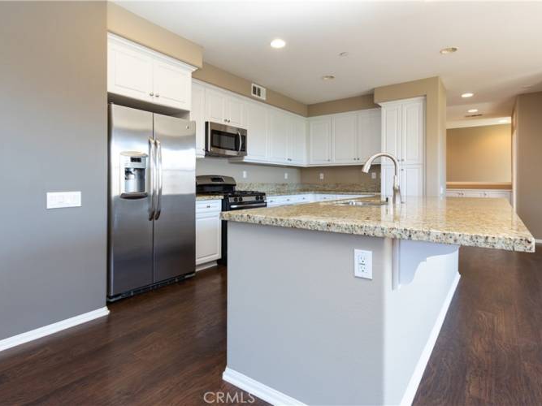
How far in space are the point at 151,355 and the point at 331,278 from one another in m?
1.28

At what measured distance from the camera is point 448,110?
6790 mm

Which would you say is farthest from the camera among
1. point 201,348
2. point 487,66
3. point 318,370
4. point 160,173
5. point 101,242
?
point 487,66

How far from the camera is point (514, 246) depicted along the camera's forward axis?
0.87 meters

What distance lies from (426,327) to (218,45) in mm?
3268

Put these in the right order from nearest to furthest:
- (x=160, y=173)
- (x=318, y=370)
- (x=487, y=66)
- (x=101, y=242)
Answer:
1. (x=318, y=370)
2. (x=101, y=242)
3. (x=160, y=173)
4. (x=487, y=66)

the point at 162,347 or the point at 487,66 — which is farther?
the point at 487,66

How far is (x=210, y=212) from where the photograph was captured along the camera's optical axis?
3.82 metres

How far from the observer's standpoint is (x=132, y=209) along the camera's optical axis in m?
2.87

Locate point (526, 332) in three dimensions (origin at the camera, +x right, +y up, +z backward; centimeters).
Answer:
(174, -88, -227)

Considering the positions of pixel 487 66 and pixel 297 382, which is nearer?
pixel 297 382

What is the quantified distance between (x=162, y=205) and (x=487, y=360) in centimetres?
270

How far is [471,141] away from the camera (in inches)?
356

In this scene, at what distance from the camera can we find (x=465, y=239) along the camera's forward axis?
941 millimetres

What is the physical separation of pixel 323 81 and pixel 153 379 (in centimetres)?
433

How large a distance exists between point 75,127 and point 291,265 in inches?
75.3

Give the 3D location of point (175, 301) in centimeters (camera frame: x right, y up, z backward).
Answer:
(-81, -84, -282)

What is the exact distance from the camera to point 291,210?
1.68 meters

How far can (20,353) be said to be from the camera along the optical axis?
77.9 inches

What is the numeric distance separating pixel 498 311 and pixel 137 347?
2697mm

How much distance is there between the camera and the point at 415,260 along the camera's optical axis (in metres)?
1.37

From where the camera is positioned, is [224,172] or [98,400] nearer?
[98,400]

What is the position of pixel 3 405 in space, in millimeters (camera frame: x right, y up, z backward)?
(-1224, -928, -1517)
